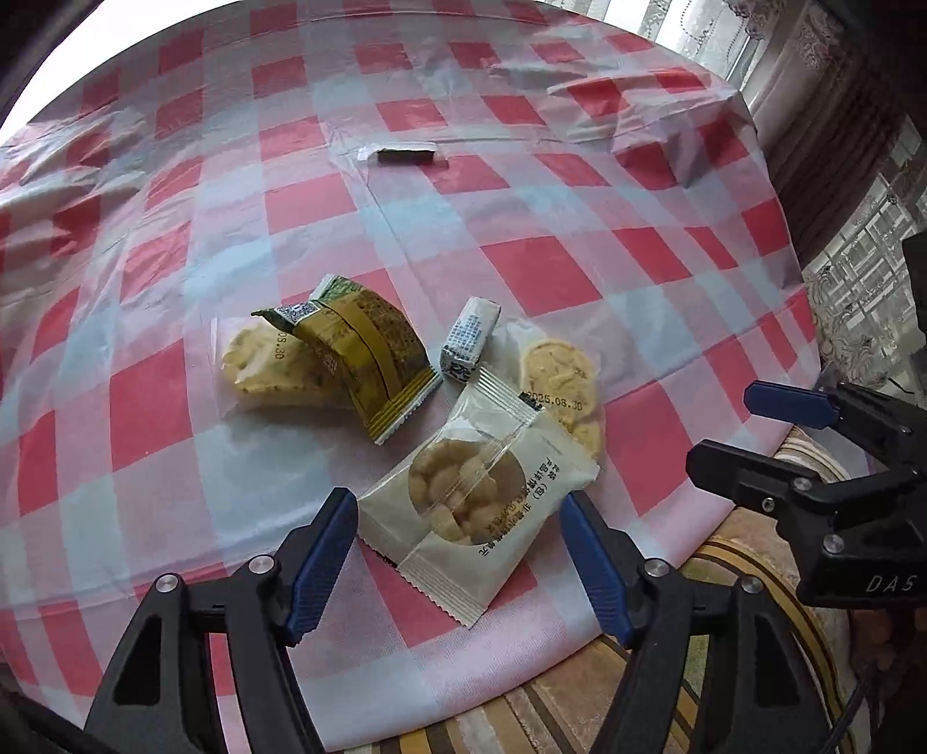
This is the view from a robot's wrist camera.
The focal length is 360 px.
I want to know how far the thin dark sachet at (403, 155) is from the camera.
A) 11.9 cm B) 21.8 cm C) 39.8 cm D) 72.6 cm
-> B
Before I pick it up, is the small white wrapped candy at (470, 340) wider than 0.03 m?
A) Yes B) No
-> B
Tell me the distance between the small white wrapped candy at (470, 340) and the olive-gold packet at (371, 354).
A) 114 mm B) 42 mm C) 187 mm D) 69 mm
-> B
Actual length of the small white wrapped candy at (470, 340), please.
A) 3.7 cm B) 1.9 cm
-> A
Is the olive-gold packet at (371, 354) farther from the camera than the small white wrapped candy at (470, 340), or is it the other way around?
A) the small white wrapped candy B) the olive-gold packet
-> A
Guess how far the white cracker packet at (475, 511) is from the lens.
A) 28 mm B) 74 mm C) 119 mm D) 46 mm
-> C
